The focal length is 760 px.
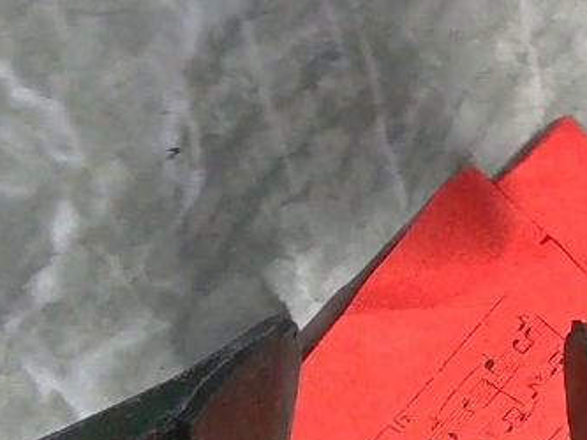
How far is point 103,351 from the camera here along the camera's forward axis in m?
0.14

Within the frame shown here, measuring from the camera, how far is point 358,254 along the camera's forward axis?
0.15 m

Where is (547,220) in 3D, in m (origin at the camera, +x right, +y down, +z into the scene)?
(0.057, 0.000, 0.165)

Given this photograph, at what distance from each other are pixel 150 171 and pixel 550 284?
0.314 ft

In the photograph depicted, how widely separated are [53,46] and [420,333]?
9.2 cm

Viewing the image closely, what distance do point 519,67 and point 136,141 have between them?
0.239ft

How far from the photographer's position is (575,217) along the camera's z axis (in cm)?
16.8

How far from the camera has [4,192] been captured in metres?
0.13

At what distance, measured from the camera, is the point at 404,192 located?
0.493 ft

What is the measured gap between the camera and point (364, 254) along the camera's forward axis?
15.3cm

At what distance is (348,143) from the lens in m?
0.14

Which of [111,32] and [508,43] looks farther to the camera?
[508,43]

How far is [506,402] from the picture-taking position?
0.19m

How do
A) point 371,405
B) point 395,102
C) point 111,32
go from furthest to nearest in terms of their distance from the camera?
1. point 371,405
2. point 395,102
3. point 111,32

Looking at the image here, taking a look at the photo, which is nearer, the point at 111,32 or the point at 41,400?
the point at 111,32

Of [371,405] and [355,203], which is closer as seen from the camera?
[355,203]

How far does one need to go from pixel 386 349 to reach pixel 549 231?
0.04 meters

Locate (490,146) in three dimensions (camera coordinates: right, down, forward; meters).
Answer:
(0.041, -0.015, 0.153)

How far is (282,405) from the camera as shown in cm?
13.8

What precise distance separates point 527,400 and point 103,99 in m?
0.13

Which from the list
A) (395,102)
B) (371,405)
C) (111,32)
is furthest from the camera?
(371,405)

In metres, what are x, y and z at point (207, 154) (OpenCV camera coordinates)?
(-0.014, -0.011, 0.134)

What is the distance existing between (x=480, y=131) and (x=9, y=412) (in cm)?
10.0
